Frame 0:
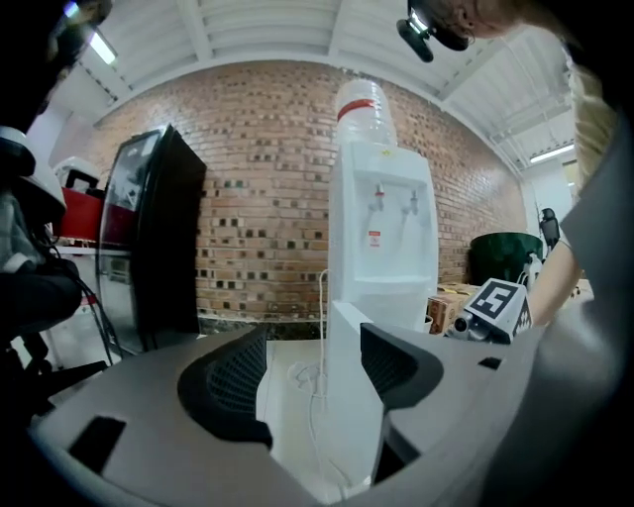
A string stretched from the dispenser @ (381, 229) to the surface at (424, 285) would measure 0.20 metres.
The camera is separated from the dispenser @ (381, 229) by 0.39 metres.
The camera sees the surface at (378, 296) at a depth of 0.36 metres.
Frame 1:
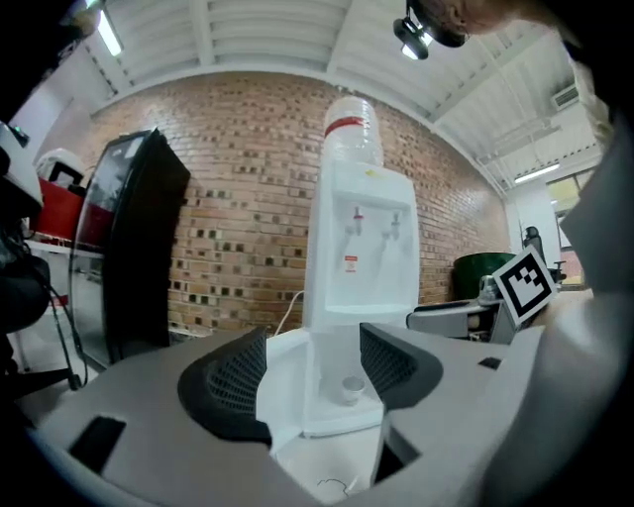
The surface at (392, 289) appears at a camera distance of 0.38 metres.
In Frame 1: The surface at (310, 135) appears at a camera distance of 0.93 metres.
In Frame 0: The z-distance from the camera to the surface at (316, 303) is 0.85 metres.
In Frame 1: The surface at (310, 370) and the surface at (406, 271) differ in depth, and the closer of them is the surface at (310, 370).
